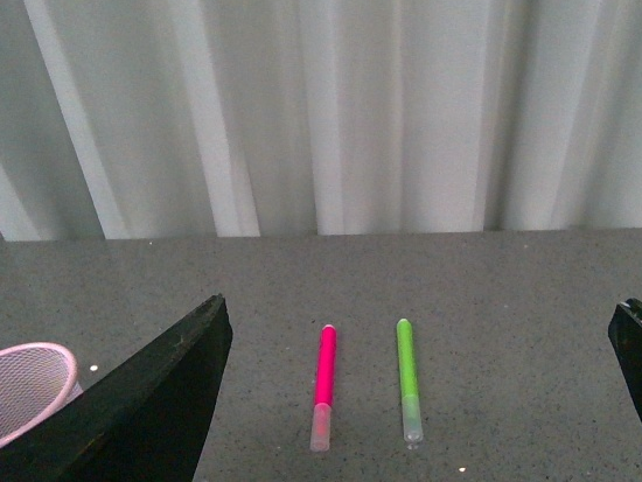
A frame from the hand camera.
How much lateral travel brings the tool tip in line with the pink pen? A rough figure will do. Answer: left 0.05 m
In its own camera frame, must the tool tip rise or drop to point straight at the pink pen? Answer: down
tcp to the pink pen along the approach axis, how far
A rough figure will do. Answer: about 0.22 m
